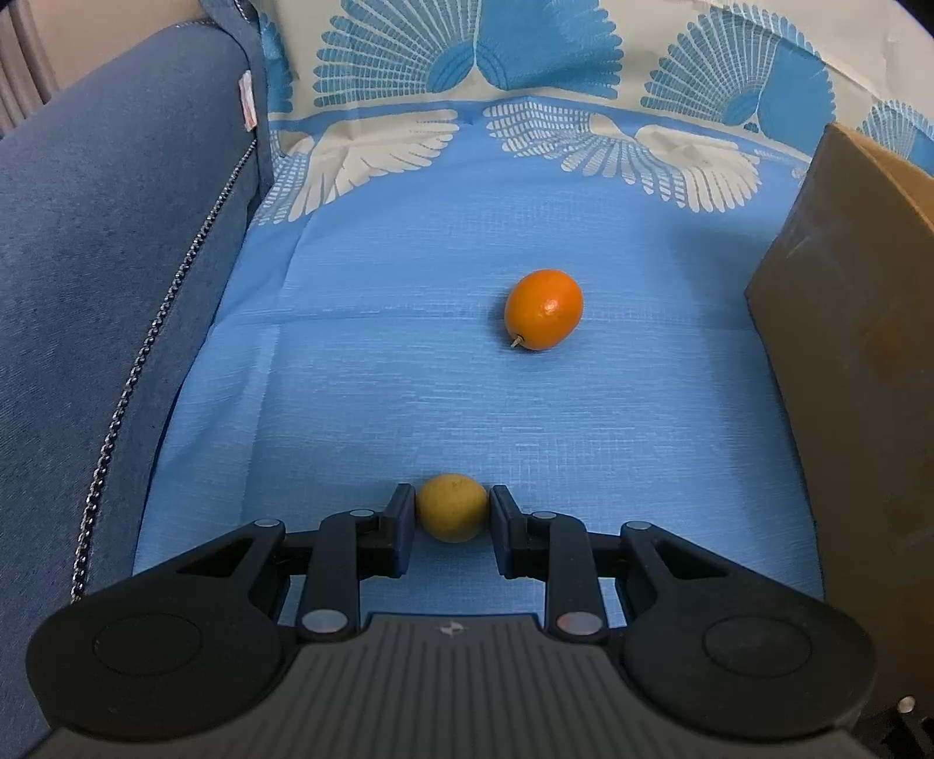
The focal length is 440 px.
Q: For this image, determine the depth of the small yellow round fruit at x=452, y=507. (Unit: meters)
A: 0.14 m.
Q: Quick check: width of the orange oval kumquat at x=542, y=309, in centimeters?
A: 4 cm.
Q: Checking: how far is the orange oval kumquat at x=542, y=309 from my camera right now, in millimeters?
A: 197 mm.
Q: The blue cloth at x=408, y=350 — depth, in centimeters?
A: 22 cm.
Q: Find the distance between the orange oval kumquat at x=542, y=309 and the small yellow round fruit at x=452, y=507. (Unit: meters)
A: 0.10 m.
